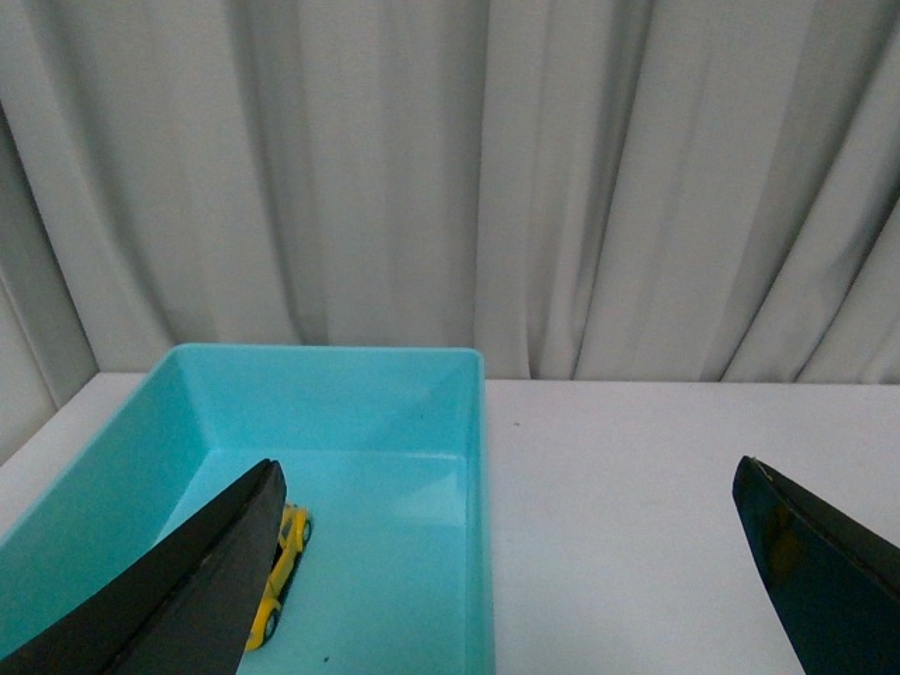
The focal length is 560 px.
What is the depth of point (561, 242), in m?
0.473
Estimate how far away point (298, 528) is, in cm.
37.5
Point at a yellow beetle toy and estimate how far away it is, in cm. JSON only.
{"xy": [283, 577], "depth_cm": 35.1}
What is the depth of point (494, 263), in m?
0.475
